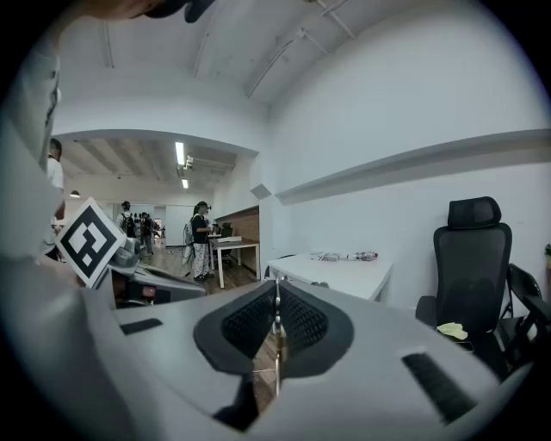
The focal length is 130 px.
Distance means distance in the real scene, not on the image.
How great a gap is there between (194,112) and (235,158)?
8.156ft

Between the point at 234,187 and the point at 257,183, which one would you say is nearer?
the point at 257,183

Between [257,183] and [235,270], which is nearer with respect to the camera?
[257,183]

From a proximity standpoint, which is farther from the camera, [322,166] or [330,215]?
[330,215]

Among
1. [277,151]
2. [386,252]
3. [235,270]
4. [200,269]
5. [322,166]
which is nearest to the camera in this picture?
[386,252]

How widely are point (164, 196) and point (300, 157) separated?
6869 millimetres

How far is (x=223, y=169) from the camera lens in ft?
12.992

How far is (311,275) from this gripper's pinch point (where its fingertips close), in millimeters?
723

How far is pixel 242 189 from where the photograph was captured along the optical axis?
3.031 m

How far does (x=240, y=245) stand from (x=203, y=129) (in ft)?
6.183

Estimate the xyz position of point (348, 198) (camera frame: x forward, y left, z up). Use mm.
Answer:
(1068, -641, 165)

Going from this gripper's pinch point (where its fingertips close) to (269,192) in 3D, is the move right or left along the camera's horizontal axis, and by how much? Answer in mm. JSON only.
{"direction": "left", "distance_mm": 96}

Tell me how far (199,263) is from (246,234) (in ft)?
4.127

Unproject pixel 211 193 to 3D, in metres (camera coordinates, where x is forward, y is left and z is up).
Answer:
(6.376, 3.436, 1.251)

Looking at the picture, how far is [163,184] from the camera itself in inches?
201.34

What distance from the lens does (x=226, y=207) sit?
4248 mm

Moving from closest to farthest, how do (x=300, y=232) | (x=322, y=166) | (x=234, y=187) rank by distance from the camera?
(x=322, y=166) → (x=300, y=232) → (x=234, y=187)

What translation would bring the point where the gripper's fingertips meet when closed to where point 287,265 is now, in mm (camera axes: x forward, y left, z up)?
(834, -87, -314)

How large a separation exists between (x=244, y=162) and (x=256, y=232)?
5.893 feet

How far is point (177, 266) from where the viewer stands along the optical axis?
291.9cm

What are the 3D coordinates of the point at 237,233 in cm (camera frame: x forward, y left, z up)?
(372.4, 116.1, -49.7)

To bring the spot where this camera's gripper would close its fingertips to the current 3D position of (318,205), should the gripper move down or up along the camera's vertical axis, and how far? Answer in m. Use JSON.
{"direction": "up", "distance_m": 0.178}

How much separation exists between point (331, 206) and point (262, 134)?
60.39 inches

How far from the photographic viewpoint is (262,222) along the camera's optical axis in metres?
2.001

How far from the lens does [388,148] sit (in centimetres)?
64.2

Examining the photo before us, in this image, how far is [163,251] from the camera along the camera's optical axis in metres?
4.584

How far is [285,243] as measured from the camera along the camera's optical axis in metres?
1.797
